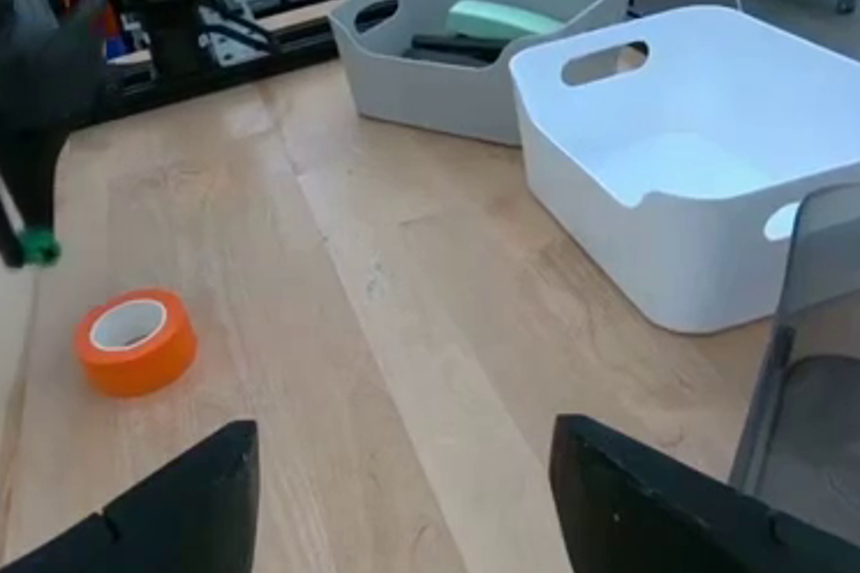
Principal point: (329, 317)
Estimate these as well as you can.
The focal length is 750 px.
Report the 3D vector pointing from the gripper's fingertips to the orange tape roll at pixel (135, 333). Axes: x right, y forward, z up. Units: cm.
(-11.6, 29.9, 0.9)
